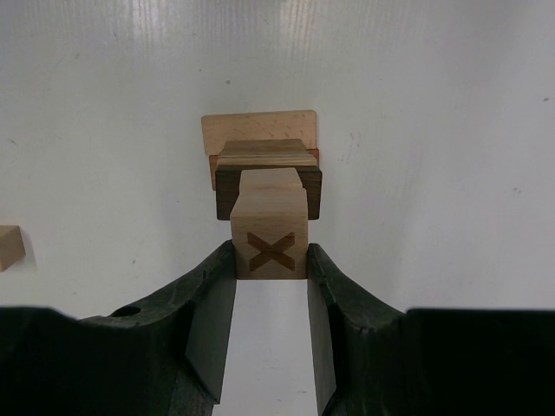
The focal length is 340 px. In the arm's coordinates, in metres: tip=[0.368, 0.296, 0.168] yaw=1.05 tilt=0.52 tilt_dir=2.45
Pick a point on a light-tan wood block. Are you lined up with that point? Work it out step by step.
Light-tan wood block: at (12, 249)
Where the gripper would land: (272, 248)
Gap right in the picture ≈ -0.217 m
Gap up in the picture ≈ -0.067 m
Picture right, in the arm's axes = (cos(yaw), sin(yaw)) = (cos(1.05), sin(1.05)) = (0.498, 0.867)
Picture up, in the arm's axes = (-sin(yaw), cos(yaw)) = (-0.867, 0.498)
Move = gap right × picture right + gap up × picture up = -0.217 × (0.498, 0.867) + (-0.067) × (-0.867, 0.498) = (-0.050, -0.222) m
New position = tip + move = (0.368, 0.296) + (-0.050, -0.222) = (0.318, 0.074) m
Length of the move = √((-0.050)² + (-0.222)²) = 0.228 m
Lined up (within 0.02 m)? 0.228 ≥ 0.02, so no
